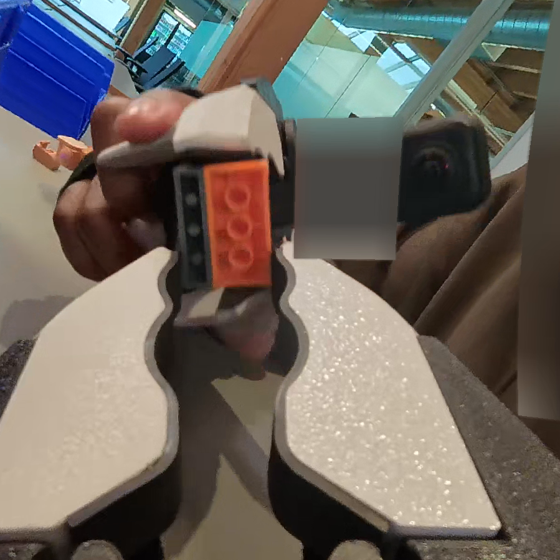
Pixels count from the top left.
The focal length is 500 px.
Input: Depth-wise, the surface at (381, 352) or the surface at (128, 464): which comes first? Answer in a sentence.
Output: Comparing the surface at (381, 352) with the surface at (128, 464), the nearer to the camera is the surface at (128, 464).
Input: From the camera, how far is the surface at (478, 426), in inches? Answer in a sentence.
Output: In camera coordinates, the surface at (478, 426) has a depth of 3.1 in.
Input: How far off is the surface at (438, 90) from whoever took this picture, in inches? Answer in a sentence.
Output: Along the camera's viewing axis, the surface at (438, 90) is 123.8 in out.
Input: What's the depth to the surface at (15, 557), in inches? Answer in a sentence.
Output: Along the camera's viewing axis, the surface at (15, 557) is 2.2 in out.
Input: Tell me the distance from the viewpoint to the surface at (394, 483). Use inches. Answer in a sentence.
Output: Looking through the camera, the surface at (394, 483) is about 2.7 in away.
Input: What is the depth value of the surface at (351, 498), in inches? Answer in a sentence.
Output: The image puts the surface at (351, 498) at a depth of 2.6 in.
Input: Estimate the real-world distance between the surface at (15, 557) and the surface at (128, 464). Use inches. Answer in a sentence.
Output: In the real scene, the surface at (15, 557) and the surface at (128, 464) are separated by 0.7 in, point to point.
Input: what is distance between the surface at (478, 426) and the surface at (381, 352)
Use inches. Answer in a sentence.
Output: Measured point to point, the surface at (478, 426) and the surface at (381, 352) are 0.8 in apart.
